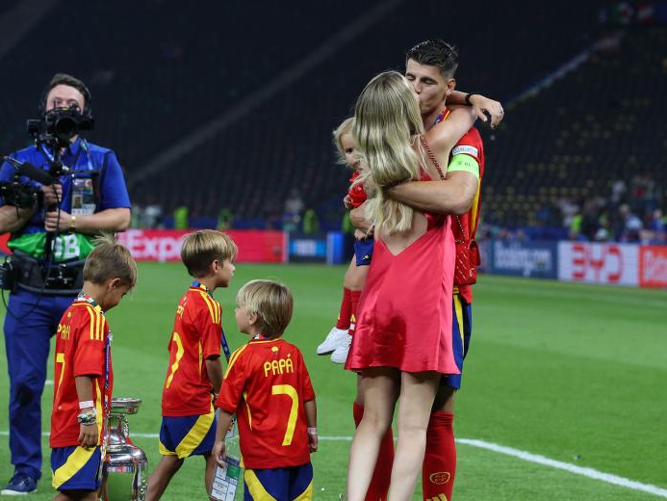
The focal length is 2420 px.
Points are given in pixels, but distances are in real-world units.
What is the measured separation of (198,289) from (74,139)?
2458mm

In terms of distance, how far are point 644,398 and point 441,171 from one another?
12.3m

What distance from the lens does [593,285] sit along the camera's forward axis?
56559 mm

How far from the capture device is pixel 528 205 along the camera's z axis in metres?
76.3

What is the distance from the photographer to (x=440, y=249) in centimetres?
957

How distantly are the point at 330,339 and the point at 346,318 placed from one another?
31 centimetres

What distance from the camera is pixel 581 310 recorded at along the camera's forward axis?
135ft

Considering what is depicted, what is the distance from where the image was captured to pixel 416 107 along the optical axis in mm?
9484

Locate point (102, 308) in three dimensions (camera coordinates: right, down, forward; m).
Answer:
(-1.01, 0.26, 10.61)

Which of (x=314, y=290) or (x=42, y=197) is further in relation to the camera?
(x=314, y=290)

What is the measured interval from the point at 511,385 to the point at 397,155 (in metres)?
13.8

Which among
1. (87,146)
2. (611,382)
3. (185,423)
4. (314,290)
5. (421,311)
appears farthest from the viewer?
(314,290)

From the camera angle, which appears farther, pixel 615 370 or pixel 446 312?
pixel 615 370

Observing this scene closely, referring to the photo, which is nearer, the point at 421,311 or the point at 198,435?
the point at 421,311

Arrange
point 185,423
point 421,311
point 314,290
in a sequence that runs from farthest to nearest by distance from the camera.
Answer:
point 314,290 → point 185,423 → point 421,311

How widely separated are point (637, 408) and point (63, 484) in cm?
1078

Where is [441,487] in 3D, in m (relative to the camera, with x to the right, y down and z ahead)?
(0.46, 1.01, 10.25)

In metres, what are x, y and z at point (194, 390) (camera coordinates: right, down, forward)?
(-0.65, 0.66, 11.40)

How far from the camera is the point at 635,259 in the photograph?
5675 centimetres

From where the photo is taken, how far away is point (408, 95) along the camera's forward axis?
30.9ft

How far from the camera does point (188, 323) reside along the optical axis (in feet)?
37.1

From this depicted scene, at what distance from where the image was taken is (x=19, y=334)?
13.3 meters

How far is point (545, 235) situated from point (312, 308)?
3080cm
